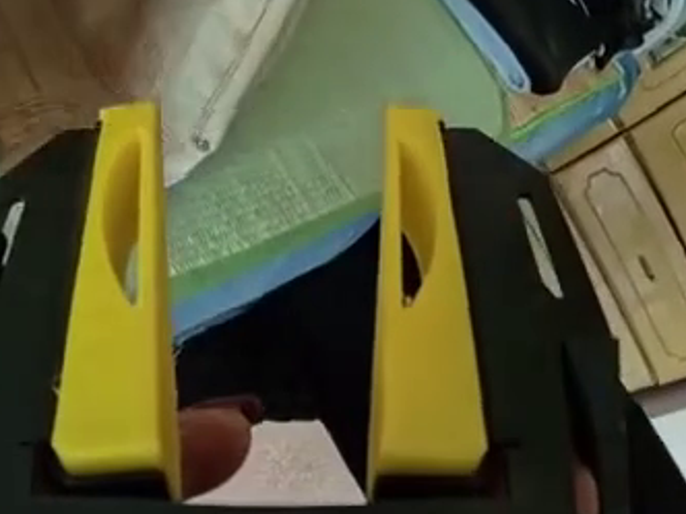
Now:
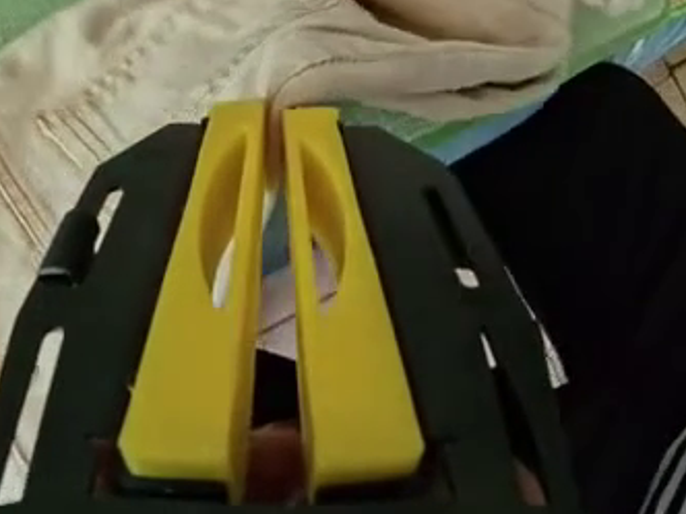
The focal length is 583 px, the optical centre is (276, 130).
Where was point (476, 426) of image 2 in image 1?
on the gripper
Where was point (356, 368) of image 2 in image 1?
moved
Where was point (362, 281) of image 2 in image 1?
moved
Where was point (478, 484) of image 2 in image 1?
on the gripper
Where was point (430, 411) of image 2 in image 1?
on the gripper
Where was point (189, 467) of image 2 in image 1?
on the gripper
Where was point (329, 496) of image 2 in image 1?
on the gripper
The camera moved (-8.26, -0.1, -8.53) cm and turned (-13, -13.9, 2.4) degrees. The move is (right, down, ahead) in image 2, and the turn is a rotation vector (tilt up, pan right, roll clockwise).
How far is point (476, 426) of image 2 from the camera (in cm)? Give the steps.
Same point in image 1: it moves with the camera, so can't triangulate
Estimated depth ~ 6.4 cm
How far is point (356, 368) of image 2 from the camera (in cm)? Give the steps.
Same point in image 1: it moved, so can't triangulate
Estimated depth ~ 7.2 cm
